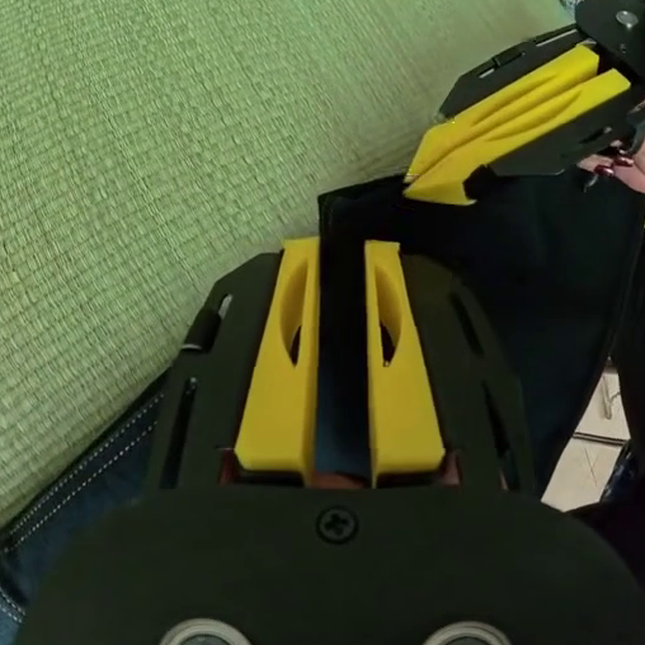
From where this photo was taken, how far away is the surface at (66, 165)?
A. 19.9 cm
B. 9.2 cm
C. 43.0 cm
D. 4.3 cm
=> A
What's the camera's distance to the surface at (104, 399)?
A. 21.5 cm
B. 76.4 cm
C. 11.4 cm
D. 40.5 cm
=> A
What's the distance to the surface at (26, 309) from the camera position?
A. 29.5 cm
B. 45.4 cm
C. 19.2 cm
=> C
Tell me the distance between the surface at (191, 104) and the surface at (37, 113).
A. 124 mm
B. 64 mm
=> A
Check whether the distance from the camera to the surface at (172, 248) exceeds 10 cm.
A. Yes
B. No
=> A
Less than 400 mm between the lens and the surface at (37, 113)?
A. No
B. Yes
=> B
